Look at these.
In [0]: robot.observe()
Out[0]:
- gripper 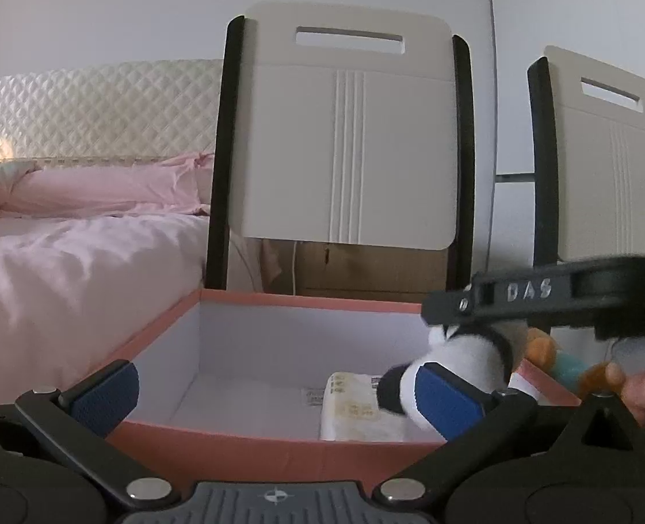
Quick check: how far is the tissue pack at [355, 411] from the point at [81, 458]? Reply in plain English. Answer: I'd say 23.0 centimeters.
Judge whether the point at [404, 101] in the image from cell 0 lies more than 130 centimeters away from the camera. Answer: No.
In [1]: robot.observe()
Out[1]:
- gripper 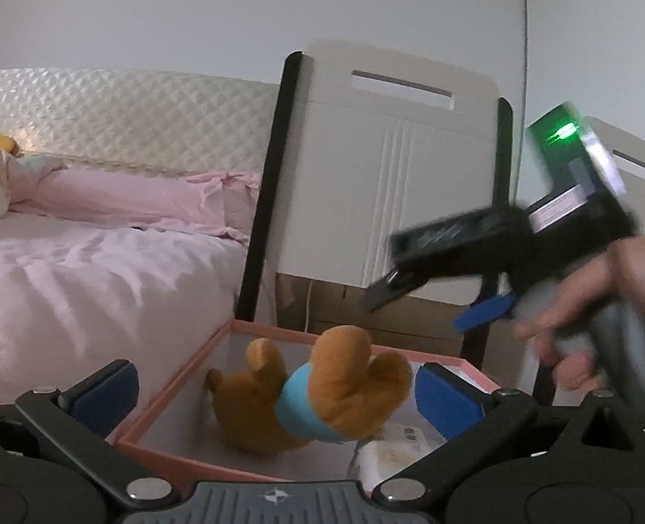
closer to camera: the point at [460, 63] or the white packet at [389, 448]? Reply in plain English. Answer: The white packet at [389, 448], I think.
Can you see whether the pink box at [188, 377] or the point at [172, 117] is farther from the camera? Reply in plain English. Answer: That's the point at [172, 117].
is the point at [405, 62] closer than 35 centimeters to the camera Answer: No.
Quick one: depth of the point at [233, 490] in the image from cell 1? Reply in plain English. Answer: 6.0 centimeters or so.
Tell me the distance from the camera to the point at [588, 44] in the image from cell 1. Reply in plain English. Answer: Depth: 99.9 centimeters.
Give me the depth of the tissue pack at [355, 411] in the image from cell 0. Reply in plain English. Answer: Somewhere near 27.4 centimeters.
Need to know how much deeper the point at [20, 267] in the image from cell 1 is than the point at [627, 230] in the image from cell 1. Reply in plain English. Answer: 9.1 centimeters more distance.
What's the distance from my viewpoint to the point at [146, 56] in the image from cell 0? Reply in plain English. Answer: Maybe 129.0 centimeters.
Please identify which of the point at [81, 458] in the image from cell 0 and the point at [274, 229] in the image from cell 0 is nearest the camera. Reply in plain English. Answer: Pretty sure it's the point at [81, 458] in the image from cell 0.
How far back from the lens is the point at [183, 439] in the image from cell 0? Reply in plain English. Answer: About 17.2 centimeters.
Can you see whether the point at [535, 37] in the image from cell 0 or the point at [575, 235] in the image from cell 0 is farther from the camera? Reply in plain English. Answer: The point at [535, 37] in the image from cell 0 is further.
